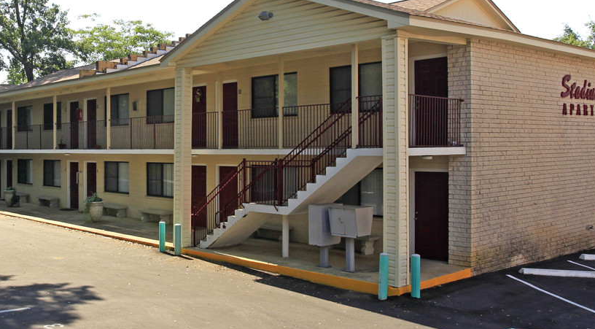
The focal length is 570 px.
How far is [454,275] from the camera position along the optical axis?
1218 centimetres

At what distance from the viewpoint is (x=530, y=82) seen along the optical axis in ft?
45.7

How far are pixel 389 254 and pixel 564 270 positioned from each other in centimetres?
477

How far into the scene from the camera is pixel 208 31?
14286 mm

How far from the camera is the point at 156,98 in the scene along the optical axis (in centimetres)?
2064

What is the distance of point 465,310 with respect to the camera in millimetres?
10219

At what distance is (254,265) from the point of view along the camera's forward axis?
13.4 meters

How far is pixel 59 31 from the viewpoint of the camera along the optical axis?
44.0 meters

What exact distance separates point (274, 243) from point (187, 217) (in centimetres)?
259

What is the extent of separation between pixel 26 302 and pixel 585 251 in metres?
13.7

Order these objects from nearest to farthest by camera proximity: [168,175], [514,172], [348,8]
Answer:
[348,8], [514,172], [168,175]

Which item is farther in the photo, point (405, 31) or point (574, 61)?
point (574, 61)

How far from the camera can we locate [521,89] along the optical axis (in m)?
13.7

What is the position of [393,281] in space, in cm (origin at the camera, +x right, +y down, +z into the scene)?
(179, 219, 1121)

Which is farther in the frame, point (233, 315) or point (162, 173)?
point (162, 173)

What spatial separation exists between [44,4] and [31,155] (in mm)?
21385

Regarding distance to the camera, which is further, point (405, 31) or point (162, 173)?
point (162, 173)

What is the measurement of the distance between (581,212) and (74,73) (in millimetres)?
22180

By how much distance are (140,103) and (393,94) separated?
12941 mm

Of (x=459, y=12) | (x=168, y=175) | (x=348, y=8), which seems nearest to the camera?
(x=348, y=8)

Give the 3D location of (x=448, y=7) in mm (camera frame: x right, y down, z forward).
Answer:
(4076, -4278, 15719)

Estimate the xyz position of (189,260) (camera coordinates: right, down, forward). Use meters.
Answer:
(-2.68, 2.38, 14.23)

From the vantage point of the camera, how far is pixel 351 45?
12509mm
